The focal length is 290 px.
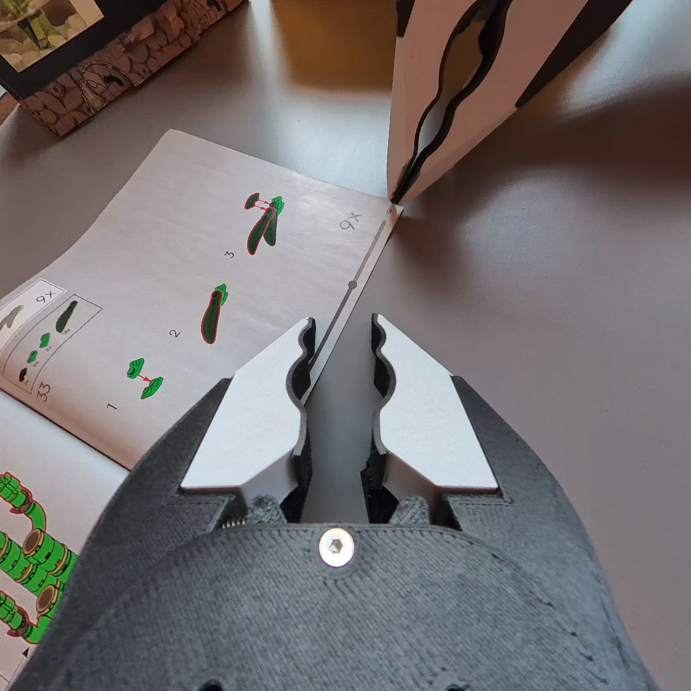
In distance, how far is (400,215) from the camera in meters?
0.17

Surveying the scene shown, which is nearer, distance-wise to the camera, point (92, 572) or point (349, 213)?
point (92, 572)

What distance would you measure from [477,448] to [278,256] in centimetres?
14.5

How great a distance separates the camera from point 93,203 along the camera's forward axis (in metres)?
0.19

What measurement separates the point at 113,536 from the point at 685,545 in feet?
0.66

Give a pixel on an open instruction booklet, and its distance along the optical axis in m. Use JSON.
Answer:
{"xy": [179, 269], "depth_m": 0.171}

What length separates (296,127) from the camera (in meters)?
0.20

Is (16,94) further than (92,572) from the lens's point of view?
Yes

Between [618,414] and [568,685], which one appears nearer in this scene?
[568,685]

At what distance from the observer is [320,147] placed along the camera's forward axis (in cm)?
19.2

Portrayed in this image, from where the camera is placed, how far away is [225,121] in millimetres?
203

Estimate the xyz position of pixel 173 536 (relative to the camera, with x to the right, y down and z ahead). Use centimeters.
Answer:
(-3.3, 3.7, 5.6)

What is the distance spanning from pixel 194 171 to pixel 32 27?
11.0 centimetres

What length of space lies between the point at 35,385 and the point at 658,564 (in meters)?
0.30

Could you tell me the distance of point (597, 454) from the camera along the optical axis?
0.13m

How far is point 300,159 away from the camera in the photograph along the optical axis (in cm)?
19.0

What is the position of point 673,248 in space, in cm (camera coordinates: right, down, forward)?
(17.7, -5.2, 15.6)

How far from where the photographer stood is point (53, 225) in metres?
0.19
